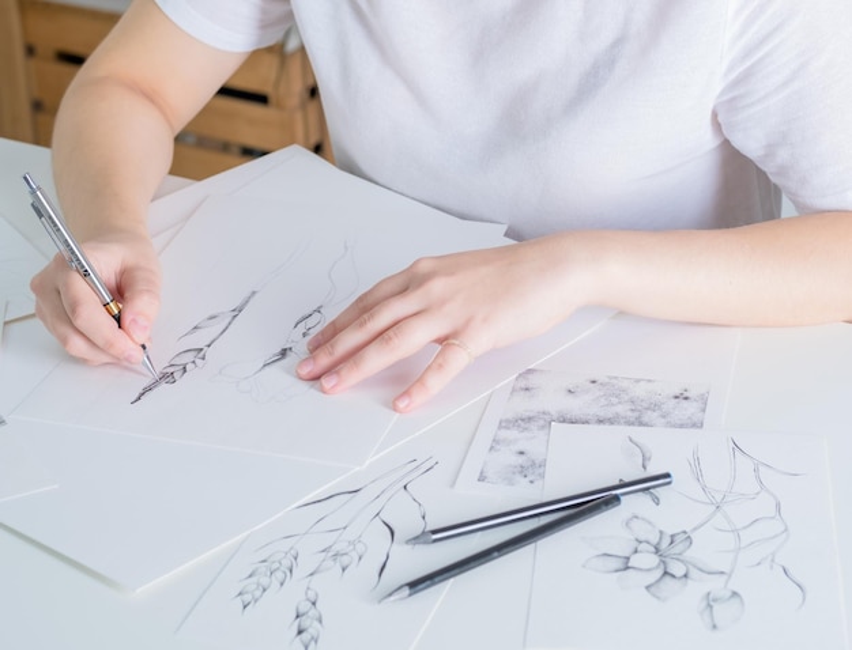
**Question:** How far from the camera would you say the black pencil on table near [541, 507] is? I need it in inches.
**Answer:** 39 inches.

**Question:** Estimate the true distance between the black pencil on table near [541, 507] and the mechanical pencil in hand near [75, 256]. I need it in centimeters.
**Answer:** 34 centimeters.

